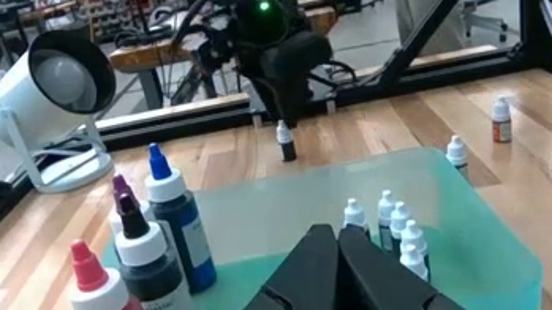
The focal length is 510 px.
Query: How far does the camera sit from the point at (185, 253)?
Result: About 38.5 cm
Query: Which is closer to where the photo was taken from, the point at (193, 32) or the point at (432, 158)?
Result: The point at (432, 158)
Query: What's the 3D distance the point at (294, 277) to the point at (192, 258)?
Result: About 32.2 cm
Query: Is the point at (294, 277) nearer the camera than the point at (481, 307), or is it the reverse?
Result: The point at (294, 277)
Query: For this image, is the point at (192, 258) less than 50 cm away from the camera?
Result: Yes
